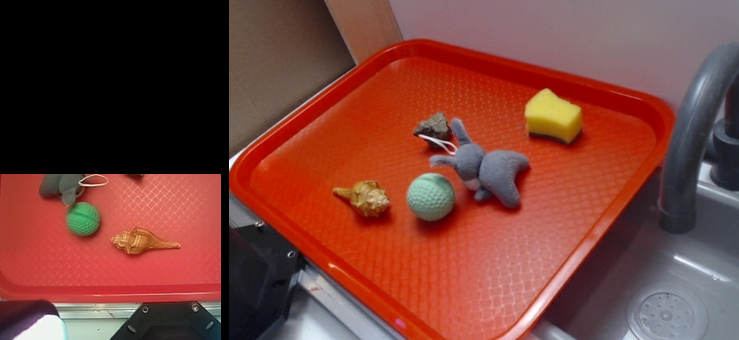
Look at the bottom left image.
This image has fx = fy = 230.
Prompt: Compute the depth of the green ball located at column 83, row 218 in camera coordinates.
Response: Looking through the camera, the green ball located at column 83, row 218 is about 261 mm away.

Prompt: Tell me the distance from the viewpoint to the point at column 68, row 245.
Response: The camera is separated from the point at column 68, row 245 by 299 mm.

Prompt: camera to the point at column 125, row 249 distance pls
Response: The camera sees the point at column 125, row 249 at a depth of 267 mm.

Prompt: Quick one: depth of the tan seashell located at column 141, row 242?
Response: The picture puts the tan seashell located at column 141, row 242 at a depth of 258 mm.

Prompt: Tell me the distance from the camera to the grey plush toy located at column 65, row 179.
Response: The picture puts the grey plush toy located at column 65, row 179 at a depth of 258 mm.

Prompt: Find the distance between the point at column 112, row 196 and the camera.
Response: From the viewpoint of this photo, the point at column 112, row 196 is 289 mm away.

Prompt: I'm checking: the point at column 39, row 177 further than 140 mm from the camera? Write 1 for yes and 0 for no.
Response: 1

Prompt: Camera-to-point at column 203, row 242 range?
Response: Seen from the camera, the point at column 203, row 242 lies at a depth of 273 mm.

